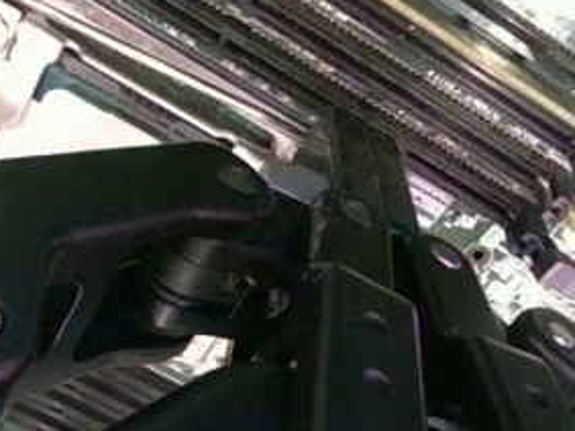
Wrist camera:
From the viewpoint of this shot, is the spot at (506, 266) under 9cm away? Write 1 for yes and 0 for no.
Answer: 0
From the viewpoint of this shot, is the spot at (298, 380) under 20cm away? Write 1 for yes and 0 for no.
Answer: 1
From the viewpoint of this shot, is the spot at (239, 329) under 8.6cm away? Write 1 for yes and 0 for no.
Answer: 0
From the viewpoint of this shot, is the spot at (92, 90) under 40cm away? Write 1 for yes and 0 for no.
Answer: 1
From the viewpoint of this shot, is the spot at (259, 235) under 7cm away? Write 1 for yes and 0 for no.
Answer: 0
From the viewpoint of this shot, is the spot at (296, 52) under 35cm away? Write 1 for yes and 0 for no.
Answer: 1
